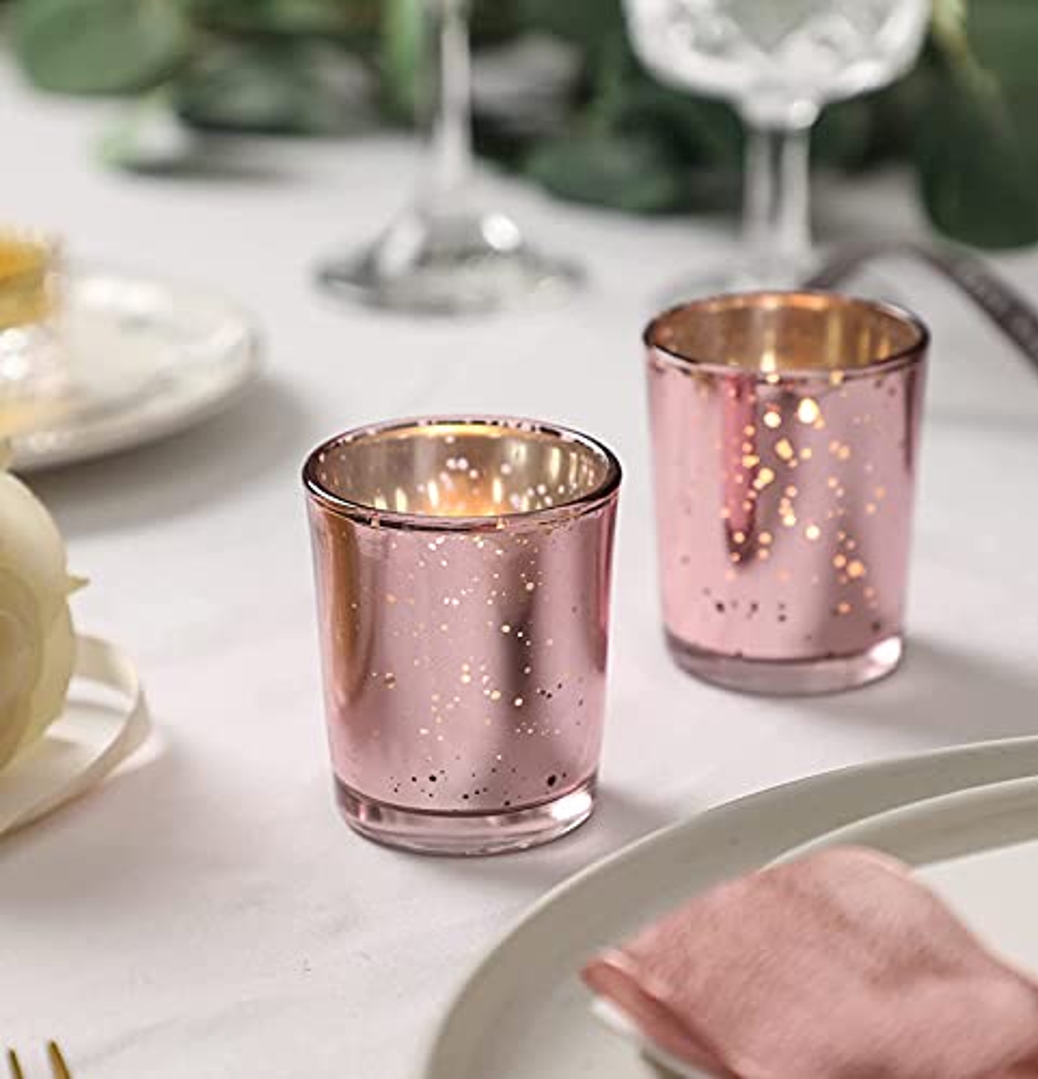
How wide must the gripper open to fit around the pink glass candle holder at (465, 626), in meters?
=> 0.050 m
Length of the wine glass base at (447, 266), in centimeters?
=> 6.9 cm
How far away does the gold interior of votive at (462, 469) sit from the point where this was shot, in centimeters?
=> 66.2 cm
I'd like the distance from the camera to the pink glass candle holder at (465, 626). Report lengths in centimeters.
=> 62.8 cm
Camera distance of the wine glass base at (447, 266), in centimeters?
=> 97.5 cm
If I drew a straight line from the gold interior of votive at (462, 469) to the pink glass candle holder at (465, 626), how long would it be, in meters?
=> 0.044 m
